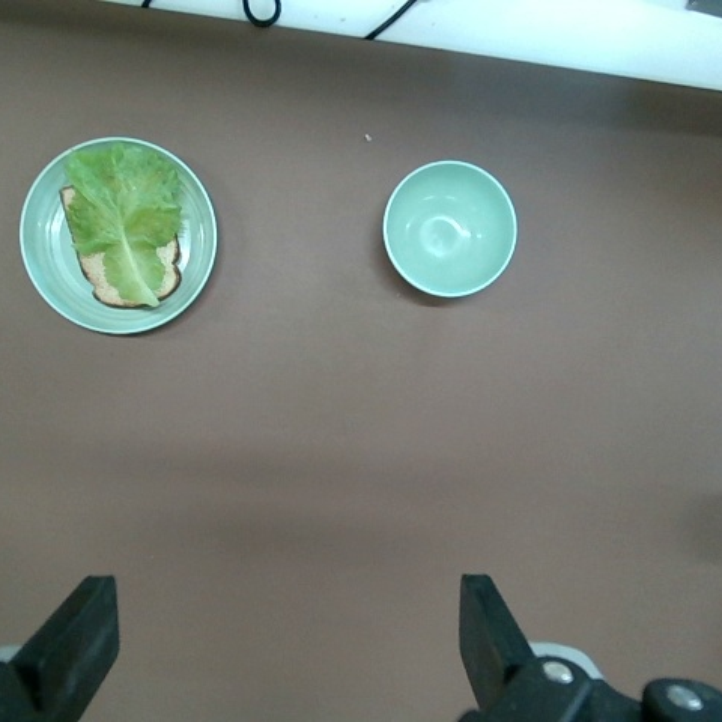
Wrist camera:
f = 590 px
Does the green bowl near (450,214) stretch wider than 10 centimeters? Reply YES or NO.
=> YES
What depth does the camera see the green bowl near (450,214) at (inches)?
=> 24.2
